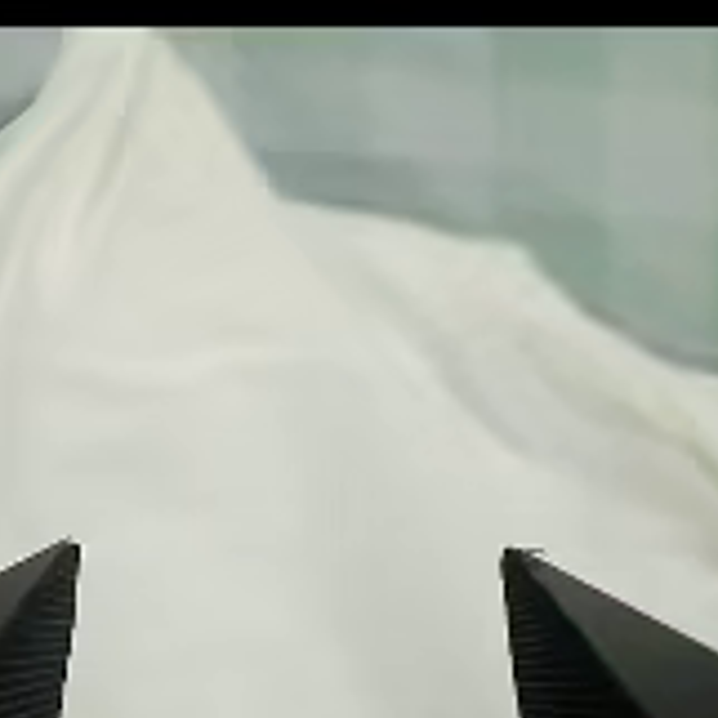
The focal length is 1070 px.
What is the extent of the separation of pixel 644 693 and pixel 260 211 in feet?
0.743

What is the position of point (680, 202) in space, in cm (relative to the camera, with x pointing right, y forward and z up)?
(9.9, 34.1, 4.8)

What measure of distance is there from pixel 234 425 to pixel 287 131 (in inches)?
3.27

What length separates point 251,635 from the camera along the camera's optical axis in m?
0.306

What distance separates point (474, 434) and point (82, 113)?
147mm

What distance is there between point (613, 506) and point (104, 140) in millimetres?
194

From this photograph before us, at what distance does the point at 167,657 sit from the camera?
0.297m

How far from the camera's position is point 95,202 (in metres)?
0.277

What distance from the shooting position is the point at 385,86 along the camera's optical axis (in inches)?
12.00

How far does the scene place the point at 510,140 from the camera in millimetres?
320

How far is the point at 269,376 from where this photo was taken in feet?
0.993

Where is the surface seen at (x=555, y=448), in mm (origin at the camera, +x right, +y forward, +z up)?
(62, 340, -28)

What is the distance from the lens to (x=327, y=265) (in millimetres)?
304

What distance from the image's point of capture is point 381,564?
1.048 feet

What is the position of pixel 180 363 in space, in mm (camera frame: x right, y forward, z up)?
(-49, 292, -1)

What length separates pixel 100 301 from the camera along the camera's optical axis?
0.283 m

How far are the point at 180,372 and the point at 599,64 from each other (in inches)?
6.05

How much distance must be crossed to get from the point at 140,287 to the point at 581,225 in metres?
0.136
